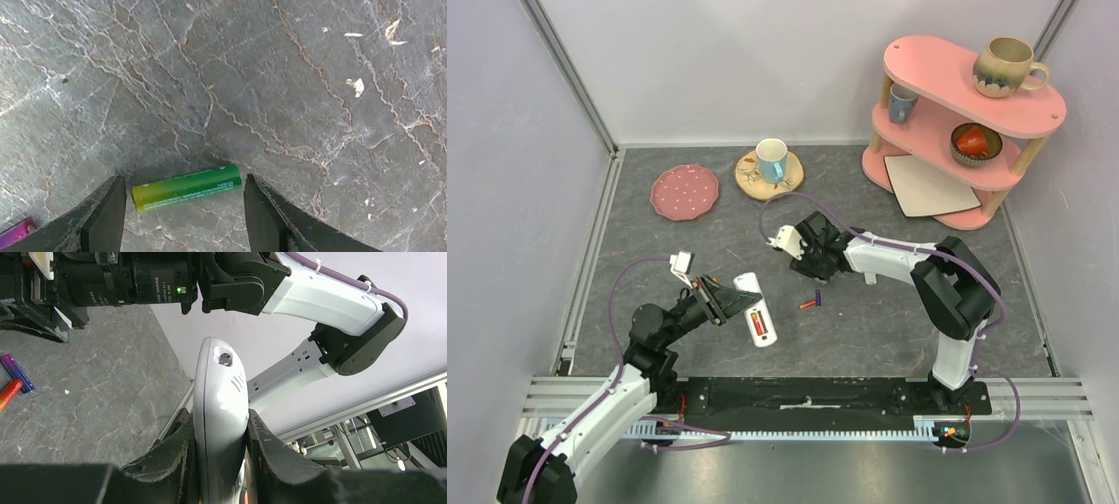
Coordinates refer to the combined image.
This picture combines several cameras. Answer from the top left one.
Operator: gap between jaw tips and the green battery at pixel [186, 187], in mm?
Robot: Approximately 7mm.
